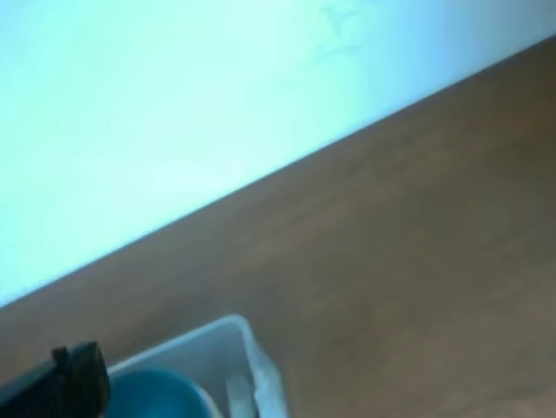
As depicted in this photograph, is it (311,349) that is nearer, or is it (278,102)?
(311,349)

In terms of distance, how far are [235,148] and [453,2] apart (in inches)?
13.64

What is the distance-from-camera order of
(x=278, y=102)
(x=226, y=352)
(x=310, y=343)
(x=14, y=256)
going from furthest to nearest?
1. (x=14, y=256)
2. (x=278, y=102)
3. (x=310, y=343)
4. (x=226, y=352)

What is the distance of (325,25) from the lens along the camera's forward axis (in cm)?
57.3

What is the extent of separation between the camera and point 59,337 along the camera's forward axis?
0.650 metres

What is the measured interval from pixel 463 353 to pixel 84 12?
0.513 metres

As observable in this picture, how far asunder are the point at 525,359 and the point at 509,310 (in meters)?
0.048

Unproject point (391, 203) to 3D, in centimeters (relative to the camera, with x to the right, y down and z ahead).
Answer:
(14.0, -0.7, 57.3)

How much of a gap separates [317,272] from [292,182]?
0.515ft

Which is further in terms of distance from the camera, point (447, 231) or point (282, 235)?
point (282, 235)

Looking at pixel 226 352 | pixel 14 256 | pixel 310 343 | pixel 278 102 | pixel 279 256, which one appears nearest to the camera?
pixel 226 352

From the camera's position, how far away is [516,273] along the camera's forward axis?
0.455 m

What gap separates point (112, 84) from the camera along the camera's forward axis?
0.579 m

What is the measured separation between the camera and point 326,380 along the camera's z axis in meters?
0.470

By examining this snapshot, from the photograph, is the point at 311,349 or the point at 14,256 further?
the point at 14,256

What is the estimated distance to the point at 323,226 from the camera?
1.942 ft

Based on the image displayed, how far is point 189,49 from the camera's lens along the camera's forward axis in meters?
0.566

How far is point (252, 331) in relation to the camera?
0.539 m

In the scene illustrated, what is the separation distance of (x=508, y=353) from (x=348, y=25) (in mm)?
411

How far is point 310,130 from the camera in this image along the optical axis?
675 mm

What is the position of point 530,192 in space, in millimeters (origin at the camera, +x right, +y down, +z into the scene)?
(282, -18, 504)

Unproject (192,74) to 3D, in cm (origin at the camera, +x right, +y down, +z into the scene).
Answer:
(-10.1, -16.2, 58.8)

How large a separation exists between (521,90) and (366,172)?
0.236 meters
